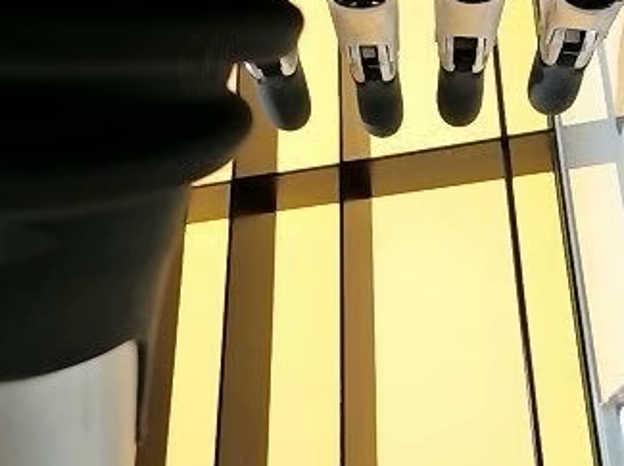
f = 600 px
the depth at the surface at <555, 236> (cm)? Just the number. -> 79
What's the depth of the surface at <477, 434> in this frame (cm)? Just the number. -> 74
Distance from the surface at <110, 43> to the surface at <24, 440> (cm)? Just the number. -> 5
Judging from the image, how far is the surface at <87, 271> from the surface at <477, 434> (cm)? Just the number. -> 76
what is distance between the surface at <555, 236> and the surface at <200, 73>
Give it in cm. Just the number. -> 80
What's the camera's distance to the surface at <200, 73> (cm)? Just the number. -> 6
How far away from the viewer does the surface at <24, 440> sit (cm)? Just the number. -> 7
Guess how far the surface at <110, 43> is from the lens. Give it in cm. Just the number. -> 6
